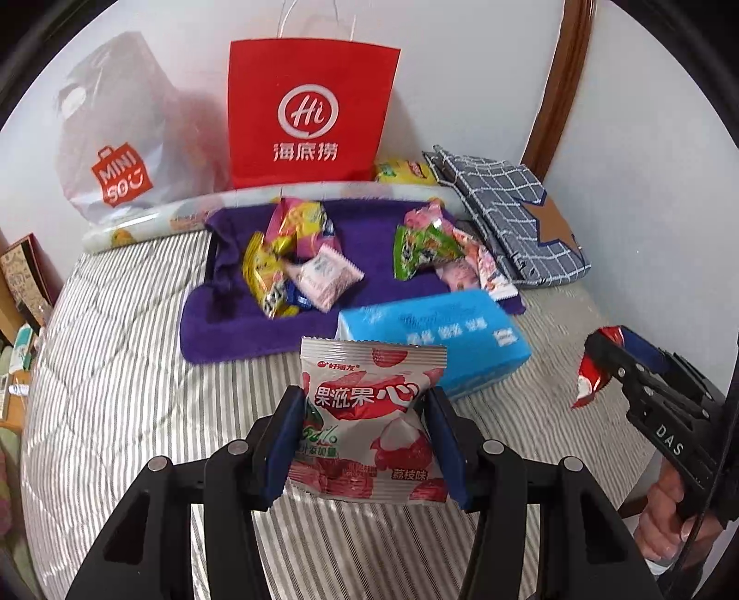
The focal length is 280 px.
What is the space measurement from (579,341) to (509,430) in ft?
0.713

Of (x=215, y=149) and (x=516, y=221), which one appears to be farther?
(x=516, y=221)

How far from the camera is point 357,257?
34.8 centimetres

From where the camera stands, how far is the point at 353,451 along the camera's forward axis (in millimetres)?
101

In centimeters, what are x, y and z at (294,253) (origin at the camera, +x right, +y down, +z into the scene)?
(-7.8, -7.5, 30.5)

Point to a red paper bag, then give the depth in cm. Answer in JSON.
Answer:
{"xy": [310, 111], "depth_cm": 31.1}

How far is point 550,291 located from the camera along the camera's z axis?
0.396m

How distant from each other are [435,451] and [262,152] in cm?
42.3

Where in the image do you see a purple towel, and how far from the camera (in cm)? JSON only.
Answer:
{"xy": [370, 231], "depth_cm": 38.6}

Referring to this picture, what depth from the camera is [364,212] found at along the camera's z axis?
39.2cm

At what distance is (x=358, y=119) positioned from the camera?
0.336 m

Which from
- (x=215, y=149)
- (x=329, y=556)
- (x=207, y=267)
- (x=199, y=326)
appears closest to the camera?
(x=329, y=556)

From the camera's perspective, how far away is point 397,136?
48.2 cm

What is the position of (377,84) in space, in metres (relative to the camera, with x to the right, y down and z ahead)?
(0.018, -0.329, 0.293)

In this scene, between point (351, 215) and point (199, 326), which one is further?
point (351, 215)

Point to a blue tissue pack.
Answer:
[439,337]

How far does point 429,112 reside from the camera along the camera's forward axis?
0.453 m

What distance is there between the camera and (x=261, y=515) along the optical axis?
15.8cm

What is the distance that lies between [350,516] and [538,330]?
31.6 centimetres

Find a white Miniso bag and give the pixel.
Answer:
(125, 134)

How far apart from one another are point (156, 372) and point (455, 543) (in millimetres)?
298
